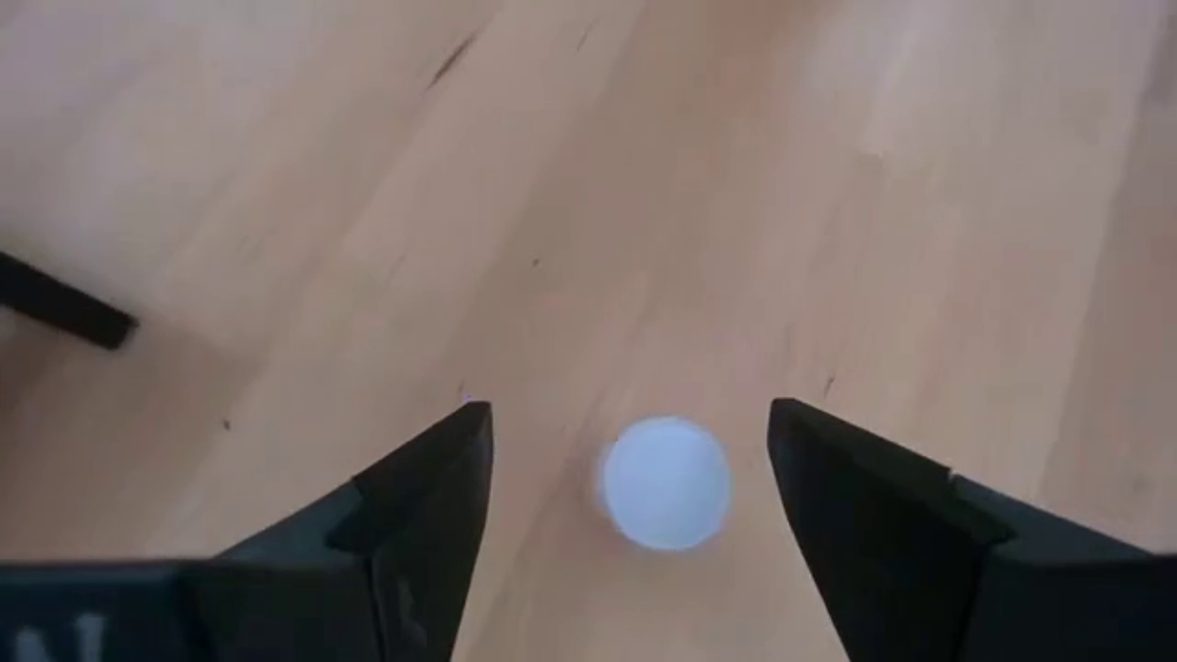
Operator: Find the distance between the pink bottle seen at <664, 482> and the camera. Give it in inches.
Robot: 4.7 inches from the camera.
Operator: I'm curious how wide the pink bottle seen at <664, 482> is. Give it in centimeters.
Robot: The pink bottle seen at <664, 482>: about 2.7 centimeters.
